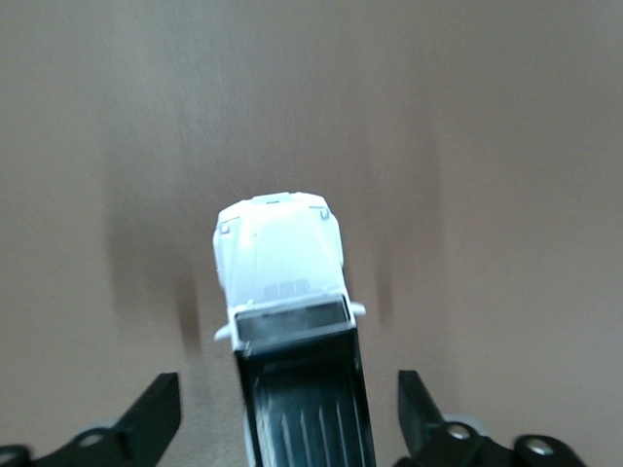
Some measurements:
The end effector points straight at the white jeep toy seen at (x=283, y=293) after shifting 0.0 cm to the left and 4.6 cm up.
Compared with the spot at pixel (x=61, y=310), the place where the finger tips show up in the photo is lower.
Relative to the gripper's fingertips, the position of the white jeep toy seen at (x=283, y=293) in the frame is higher.
